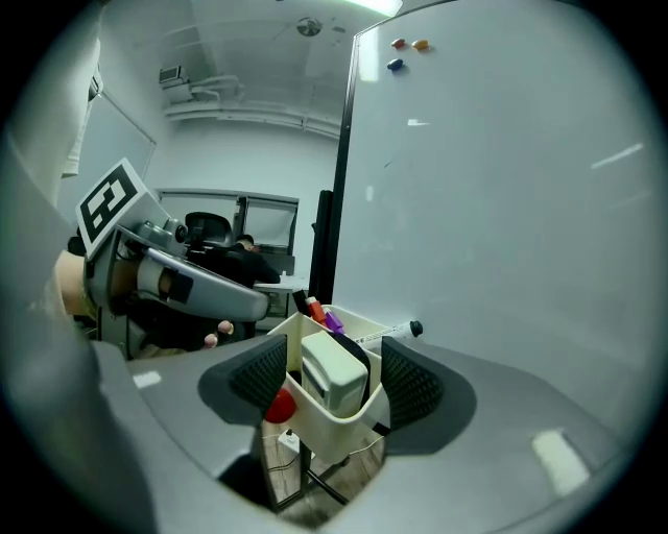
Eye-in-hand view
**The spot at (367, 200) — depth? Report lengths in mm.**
184 mm

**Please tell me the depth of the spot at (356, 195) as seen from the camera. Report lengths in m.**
0.196 m

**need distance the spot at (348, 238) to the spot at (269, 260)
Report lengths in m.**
1.828 m

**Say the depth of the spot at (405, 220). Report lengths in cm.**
15.1 cm

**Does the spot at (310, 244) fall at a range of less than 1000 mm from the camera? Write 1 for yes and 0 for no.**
0

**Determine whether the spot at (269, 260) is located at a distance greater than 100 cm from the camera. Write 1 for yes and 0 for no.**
1

